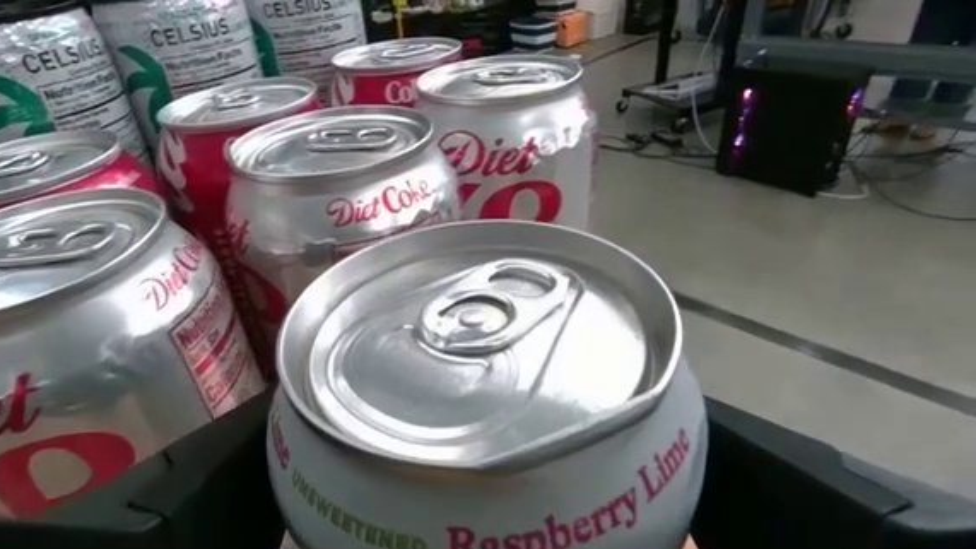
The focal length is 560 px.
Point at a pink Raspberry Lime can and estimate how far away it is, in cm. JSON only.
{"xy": [481, 430], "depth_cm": 6.6}
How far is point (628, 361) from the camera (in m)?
0.07
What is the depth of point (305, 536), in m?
0.07
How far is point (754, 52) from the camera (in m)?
2.38
